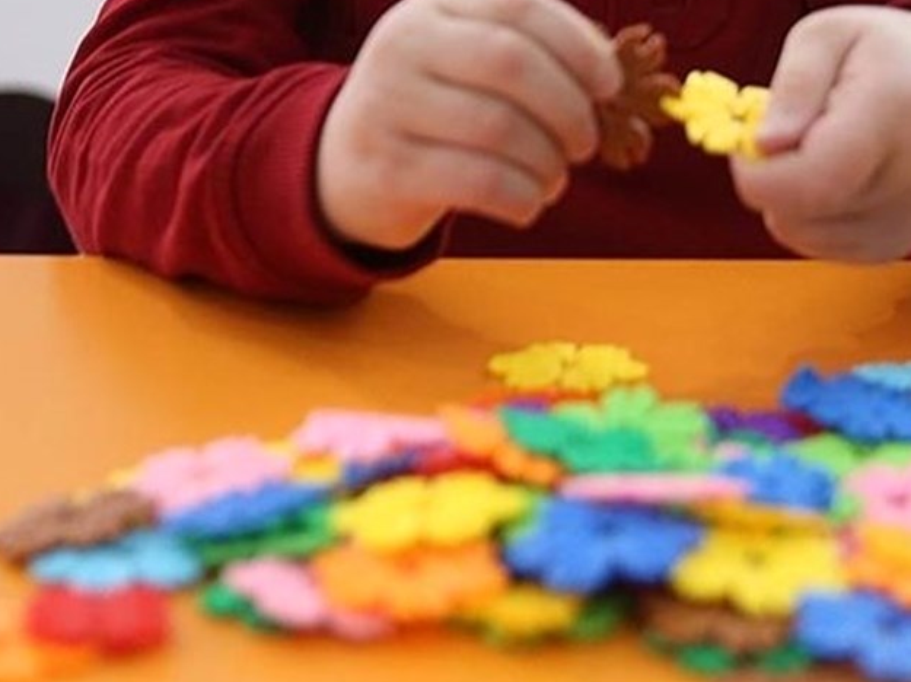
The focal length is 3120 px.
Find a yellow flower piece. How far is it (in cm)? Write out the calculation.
Position in the image: (429, 512)
Endpoints: (334, 523), (526, 497)
Size in pixels = sqrt((526 - 334)^2 + (523 - 497)^2) = 194 px
Real size ≈ 3.5 cm
Distance from the camera = focal length * real size / size in pixels = 3120 * 3.5 / 194 = 56.3 cm
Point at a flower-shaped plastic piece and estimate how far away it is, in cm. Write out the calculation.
Position in the image: (598, 545)
Endpoints: (503, 550), (700, 539)
Size in pixels = sqrt((700 - 503)^2 + (550 - 539)^2) = 197 px
Real size ≈ 3.4 cm
Distance from the camera = focal length * real size / size in pixels = 3120 * 3.4 / 197 = 53.8 cm
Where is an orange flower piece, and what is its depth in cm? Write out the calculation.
Position in the image: (411, 580)
Endpoints: (317, 582), (509, 580)
Size in pixels = sqrt((509 - 317)^2 + (582 - 580)^2) = 192 px
Real size ≈ 3.3 cm
Distance from the camera = focal length * real size / size in pixels = 3120 * 3.3 / 192 = 53.6 cm
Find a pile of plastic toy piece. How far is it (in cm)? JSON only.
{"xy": [626, 532], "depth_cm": 55.1}
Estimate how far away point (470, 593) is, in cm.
53.8
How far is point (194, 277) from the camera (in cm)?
77.9
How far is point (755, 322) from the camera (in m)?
0.75
